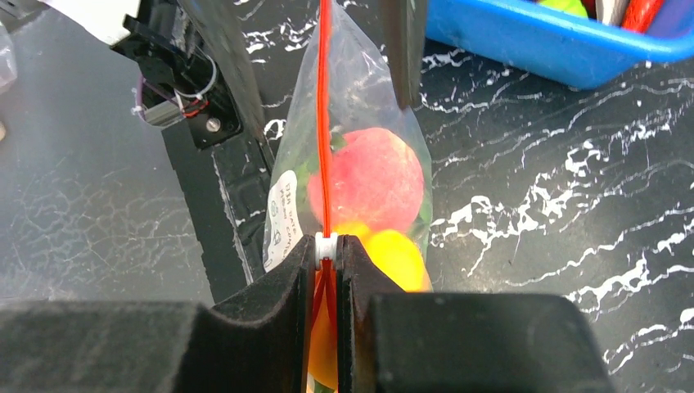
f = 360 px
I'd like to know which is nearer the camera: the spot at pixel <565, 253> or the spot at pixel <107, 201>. the spot at pixel <565, 253>
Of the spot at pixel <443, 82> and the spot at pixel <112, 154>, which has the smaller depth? the spot at pixel <443, 82>
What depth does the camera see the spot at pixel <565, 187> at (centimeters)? 39.0 cm
